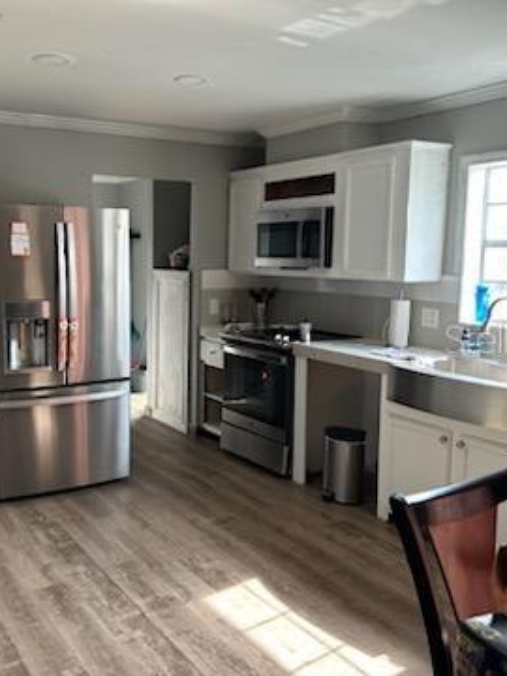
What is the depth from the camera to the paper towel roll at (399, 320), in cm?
415.2
